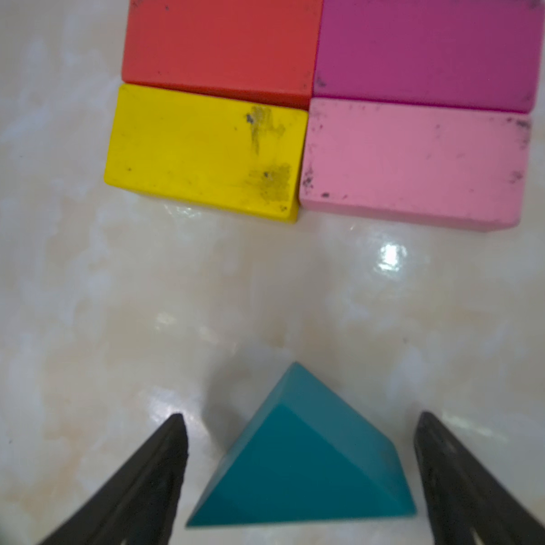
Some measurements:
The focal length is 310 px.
I'd like to know the distance between the pink brick located at column 412, row 165 and the yellow brick located at column 205, row 151. (Unit: centimeters) Just the number.
Answer: 6.1
What's the end-to-end length of the yellow brick located at column 205, row 151 in centimeters? Just the number.
Answer: 6.0
For the log: distance between the teal triangle located at column 299, row 463 and the red-orange brick located at column 222, row 47 in centimeters? Just the number.
Answer: 10.8
Can you tell how far the yellow brick located at column 205, row 151 is from the camera in centimeters? Just the number.
Answer: 9.2
